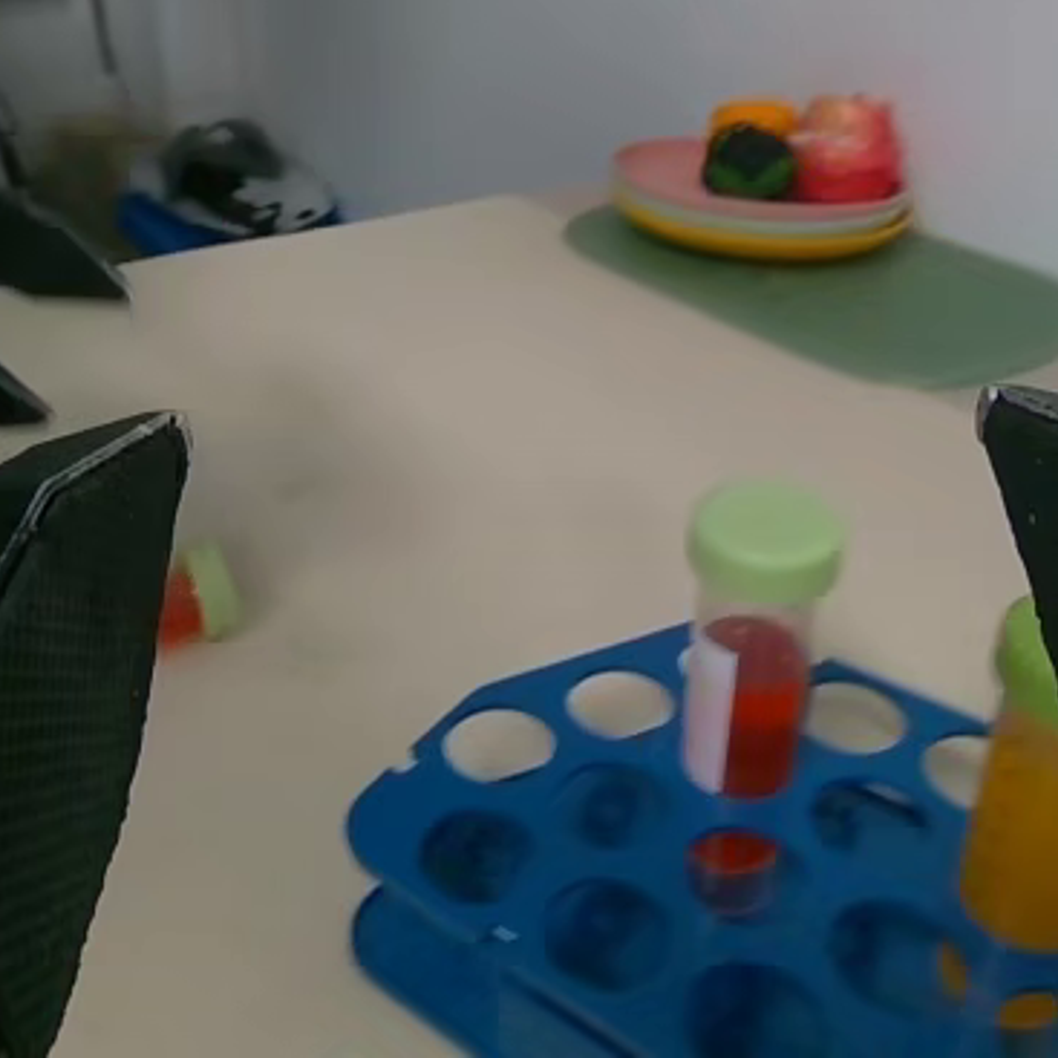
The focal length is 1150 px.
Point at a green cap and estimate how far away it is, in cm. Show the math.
Location: (765, 537)
Endpoints: (690, 544), (843, 544)
Apparent span = 843 − 690 = 153 px
True span ≈ 3.3 cm
Depth = focal length × true span / apparent span = 1150 × 3.3 / 153 = 24.8 cm
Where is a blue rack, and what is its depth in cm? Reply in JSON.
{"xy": [534, 921], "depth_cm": 24.4}
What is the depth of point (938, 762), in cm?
29.3
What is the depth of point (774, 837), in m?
0.264
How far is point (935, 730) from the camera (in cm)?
29.5
